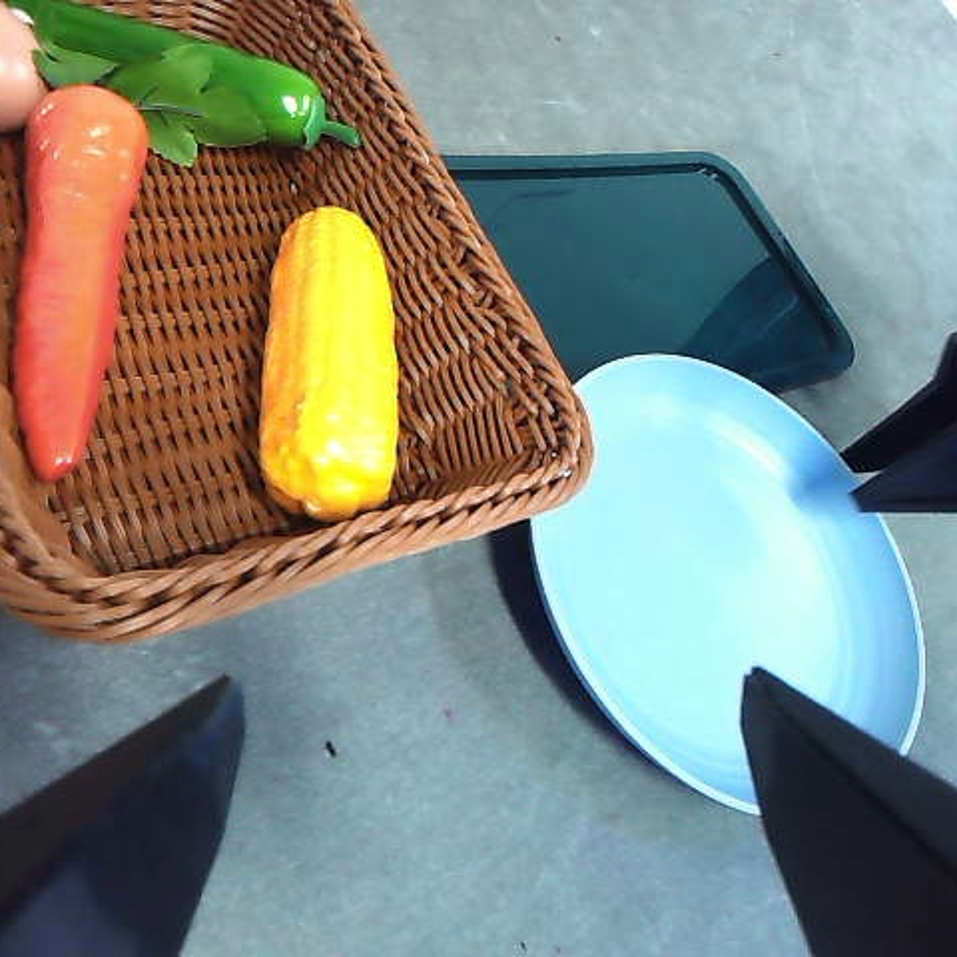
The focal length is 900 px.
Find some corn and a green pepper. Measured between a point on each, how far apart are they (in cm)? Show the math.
Corn: pixel (327, 417), depth ≈ 28.1 cm
Green pepper: pixel (198, 90), depth ≈ 34.2 cm
Difference in the image plane ≈ 14.0 cm
Depth difference = 34.2 - 28.1 = 6.1 cm
Total distance = sqrt(difference in the image plane^2 + depth difference^2) = sqrt(14.0^2 + 6.1^2) = 15.3 cm
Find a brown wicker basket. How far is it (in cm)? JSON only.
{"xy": [164, 537], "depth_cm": 28.6}
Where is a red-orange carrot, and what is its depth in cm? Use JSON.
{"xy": [88, 138], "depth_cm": 29.8}
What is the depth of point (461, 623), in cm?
33.3
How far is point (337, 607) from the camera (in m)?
0.314
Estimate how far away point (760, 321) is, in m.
0.505
